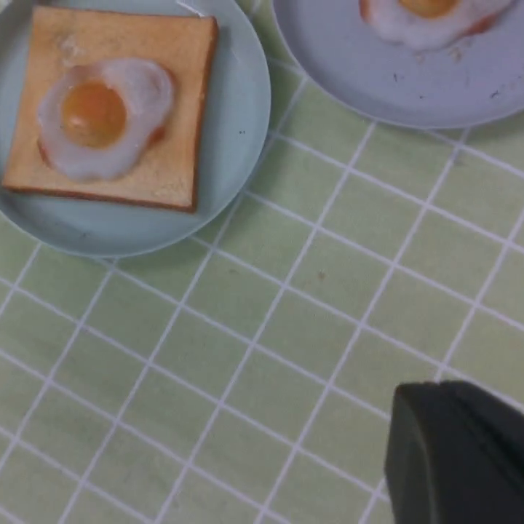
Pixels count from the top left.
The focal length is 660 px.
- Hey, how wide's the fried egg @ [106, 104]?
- The physical width of the fried egg @ [106, 104] comes out to 77 mm.
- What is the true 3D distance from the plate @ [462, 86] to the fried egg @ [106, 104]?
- distance from the plate @ [462, 86] to the fried egg @ [106, 104] is roughly 205 mm
